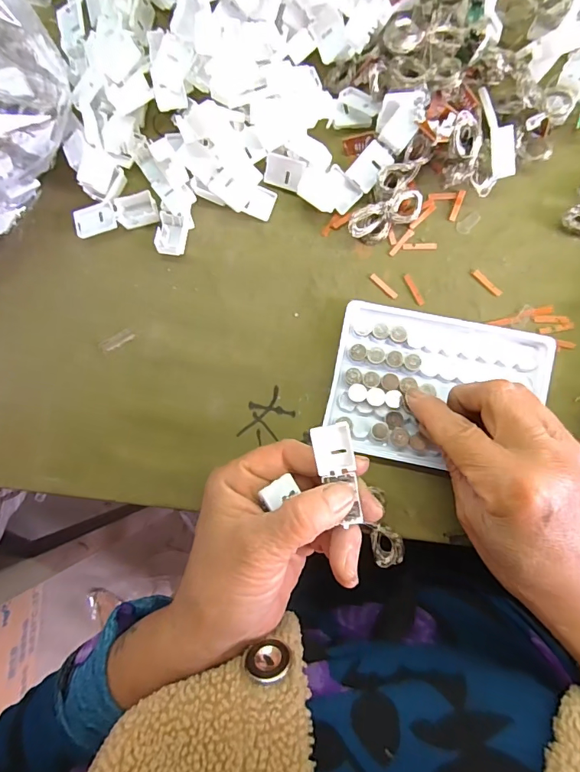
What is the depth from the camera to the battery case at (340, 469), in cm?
22.1
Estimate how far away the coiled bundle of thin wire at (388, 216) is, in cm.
28.3
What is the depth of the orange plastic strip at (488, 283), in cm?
28.3
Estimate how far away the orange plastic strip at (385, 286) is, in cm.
28.7
